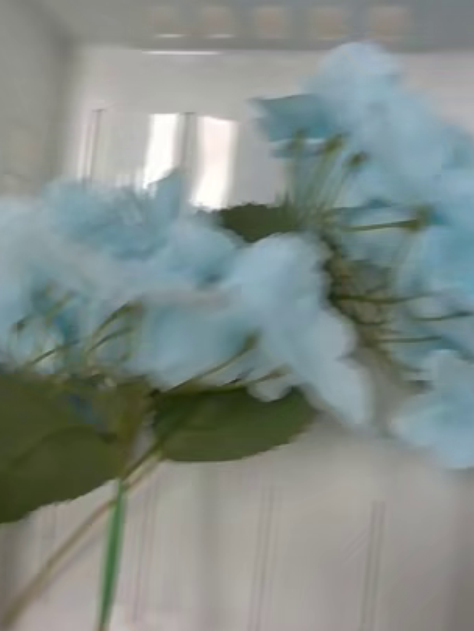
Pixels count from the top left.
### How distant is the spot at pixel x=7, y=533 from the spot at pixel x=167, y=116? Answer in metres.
0.228 metres

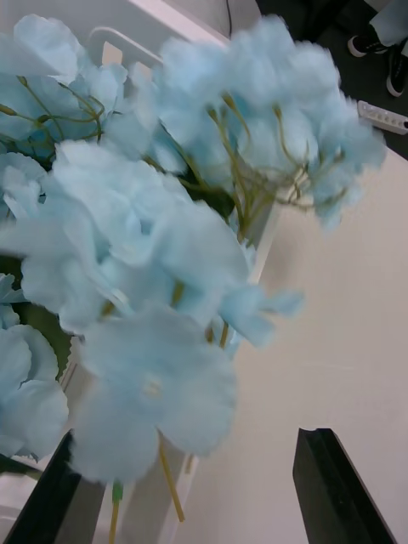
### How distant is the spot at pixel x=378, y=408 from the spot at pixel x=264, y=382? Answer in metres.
0.152 metres

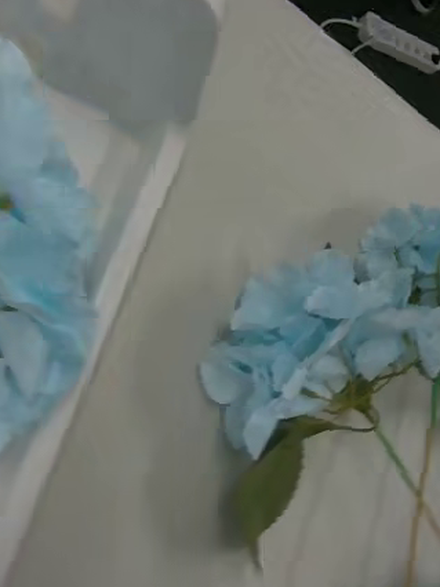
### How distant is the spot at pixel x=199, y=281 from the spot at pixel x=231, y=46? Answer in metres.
0.166 metres

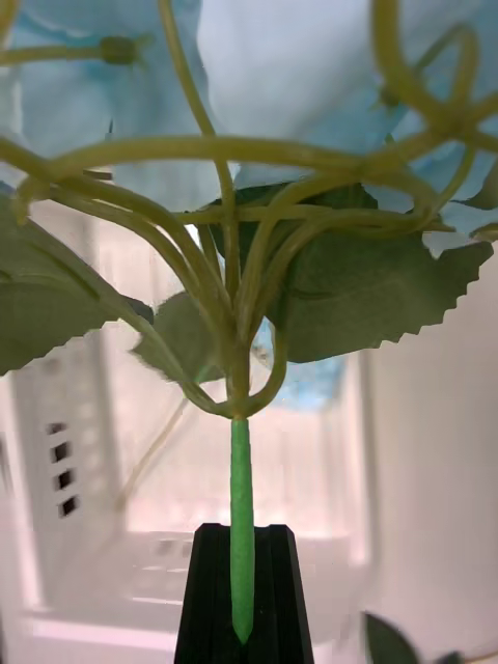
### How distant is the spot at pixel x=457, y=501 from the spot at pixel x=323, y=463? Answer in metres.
0.122 metres

